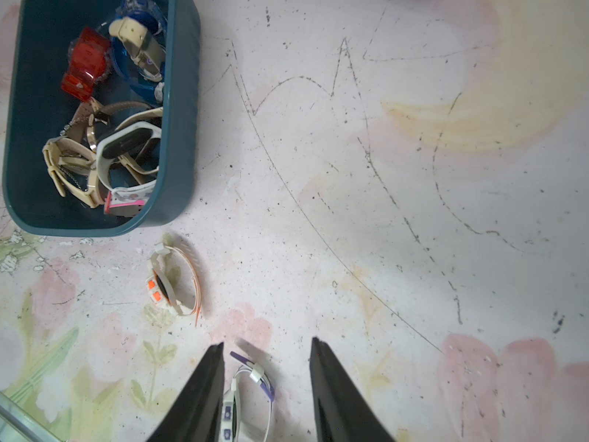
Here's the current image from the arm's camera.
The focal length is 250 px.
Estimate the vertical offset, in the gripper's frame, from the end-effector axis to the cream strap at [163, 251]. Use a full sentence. The gripper's vertical error to the cream strap at [163, 251], expressed in its own frame, is 4.1 cm down.
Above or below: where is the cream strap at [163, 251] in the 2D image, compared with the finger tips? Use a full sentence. In the 2D image, the cream strap at [163, 251] is above the finger tips.
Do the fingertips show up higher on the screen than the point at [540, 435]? Yes.
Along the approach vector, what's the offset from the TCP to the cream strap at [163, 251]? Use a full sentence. The approach-axis offset between the TCP and the cream strap at [163, 251] is 12.9 cm.
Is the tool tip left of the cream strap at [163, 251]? No.
